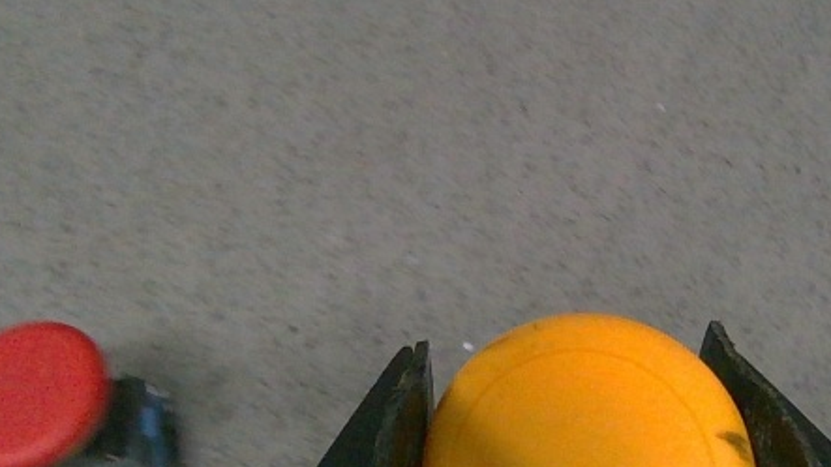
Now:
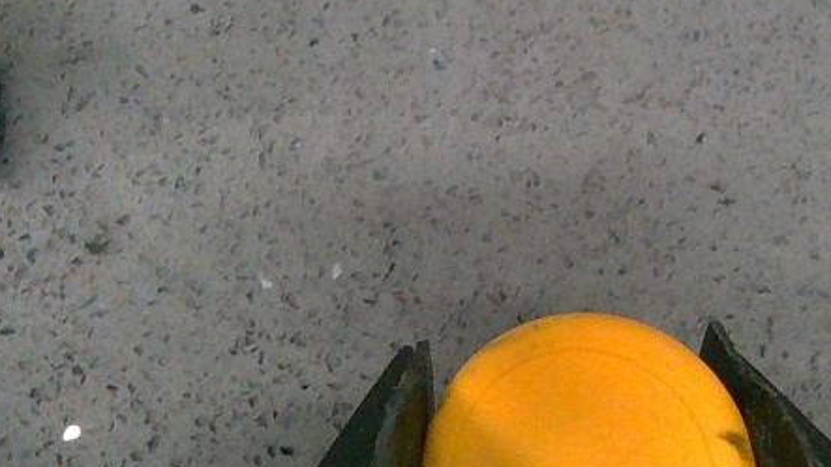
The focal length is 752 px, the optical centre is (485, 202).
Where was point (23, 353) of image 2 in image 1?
out of view
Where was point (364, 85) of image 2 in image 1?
hidden
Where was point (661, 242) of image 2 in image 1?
hidden
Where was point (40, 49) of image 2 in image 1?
[192, 377]
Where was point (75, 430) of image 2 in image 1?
out of view
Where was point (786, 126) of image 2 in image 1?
hidden
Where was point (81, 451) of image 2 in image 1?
out of view
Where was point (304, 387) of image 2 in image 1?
out of view
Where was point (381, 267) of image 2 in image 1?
out of view
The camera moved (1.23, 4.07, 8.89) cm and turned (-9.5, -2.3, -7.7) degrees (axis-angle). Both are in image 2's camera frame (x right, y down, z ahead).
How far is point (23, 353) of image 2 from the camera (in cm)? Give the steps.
In image 1: out of view, so can't triangulate
Depth by eye ≈ 15.3 cm
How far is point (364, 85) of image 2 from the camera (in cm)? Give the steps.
In image 1: hidden, so can't triangulate
Depth by eye ≈ 18.9 cm
